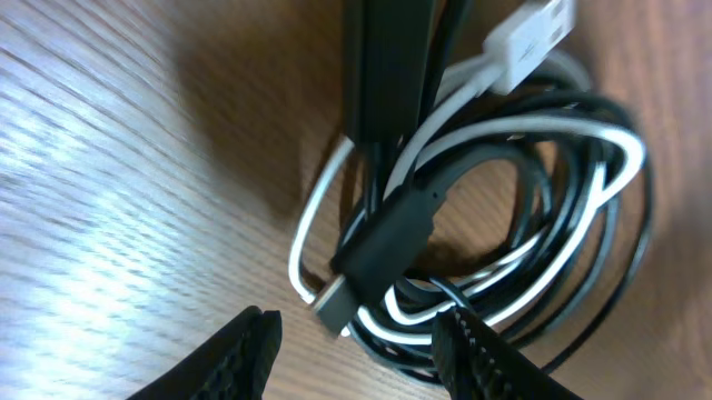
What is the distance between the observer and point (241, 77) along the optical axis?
0.094 meters

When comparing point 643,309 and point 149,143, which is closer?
point 149,143

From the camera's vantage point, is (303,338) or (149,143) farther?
(303,338)

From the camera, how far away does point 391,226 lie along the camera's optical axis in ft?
0.308

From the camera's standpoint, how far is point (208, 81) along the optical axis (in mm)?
92

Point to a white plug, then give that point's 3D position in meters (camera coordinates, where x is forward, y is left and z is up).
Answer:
(534, 32), at (0.087, -0.042, 0.041)

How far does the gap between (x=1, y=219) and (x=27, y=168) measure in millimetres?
16

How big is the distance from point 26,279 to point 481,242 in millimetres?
156

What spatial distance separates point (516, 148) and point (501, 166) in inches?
0.61

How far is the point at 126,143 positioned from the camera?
9.2 centimetres

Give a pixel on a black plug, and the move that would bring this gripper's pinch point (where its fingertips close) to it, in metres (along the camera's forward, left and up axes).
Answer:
[383, 245], offset (-0.002, -0.007, 0.022)

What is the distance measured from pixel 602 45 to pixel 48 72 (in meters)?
0.167

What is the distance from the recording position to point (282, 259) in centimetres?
12.5

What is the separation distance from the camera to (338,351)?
159 millimetres

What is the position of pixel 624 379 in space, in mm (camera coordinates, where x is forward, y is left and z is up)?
(303, -225, -152)

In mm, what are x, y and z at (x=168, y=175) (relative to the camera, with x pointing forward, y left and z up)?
(99, 52, 7)

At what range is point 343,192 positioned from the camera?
0.121m

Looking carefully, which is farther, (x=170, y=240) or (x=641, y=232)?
(x=641, y=232)

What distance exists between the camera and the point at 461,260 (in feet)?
0.516
